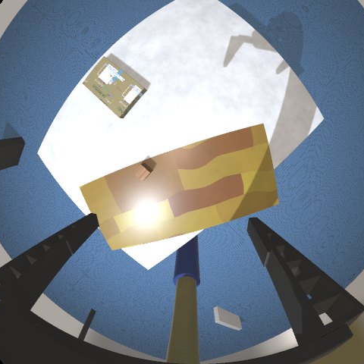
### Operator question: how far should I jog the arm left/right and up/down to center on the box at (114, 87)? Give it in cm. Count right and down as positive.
[-17.9, -18.1]

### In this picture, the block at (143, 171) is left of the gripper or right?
left

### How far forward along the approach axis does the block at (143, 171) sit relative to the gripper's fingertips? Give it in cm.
27.3

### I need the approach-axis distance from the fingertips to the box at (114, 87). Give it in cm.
27.8

